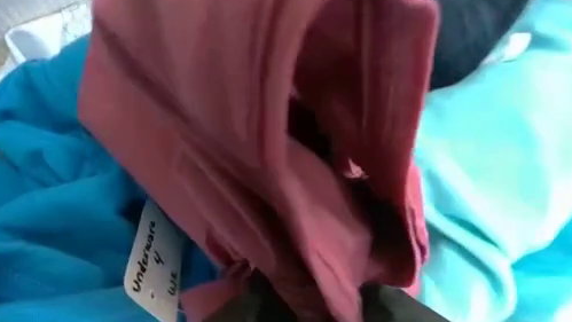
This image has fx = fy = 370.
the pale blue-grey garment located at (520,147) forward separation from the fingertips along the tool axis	7 cm.
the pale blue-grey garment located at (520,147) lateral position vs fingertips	Right 11 cm.
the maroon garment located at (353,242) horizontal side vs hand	Right.
